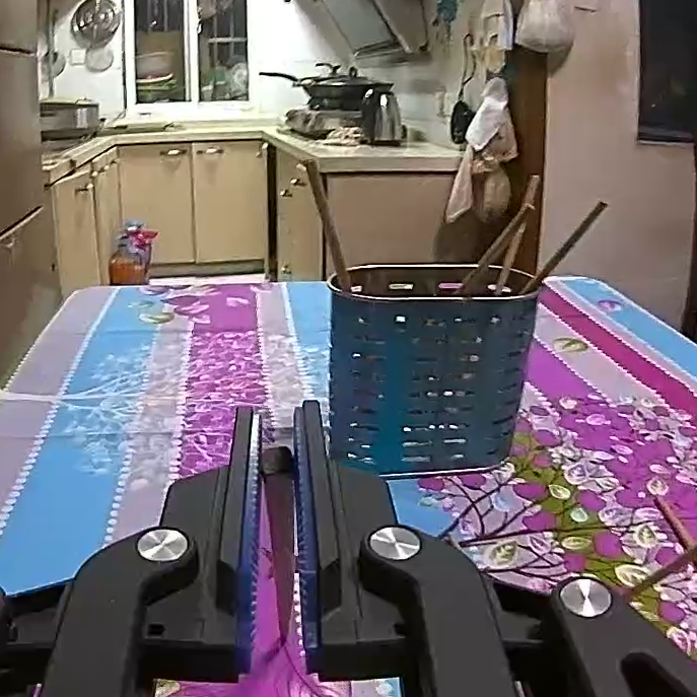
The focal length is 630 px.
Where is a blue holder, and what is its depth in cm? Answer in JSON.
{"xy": [428, 378], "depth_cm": 40.9}
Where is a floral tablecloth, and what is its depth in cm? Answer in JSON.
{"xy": [113, 438], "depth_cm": 48.4}
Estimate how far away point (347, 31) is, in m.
2.859
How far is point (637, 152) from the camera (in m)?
1.660
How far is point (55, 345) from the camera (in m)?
0.663
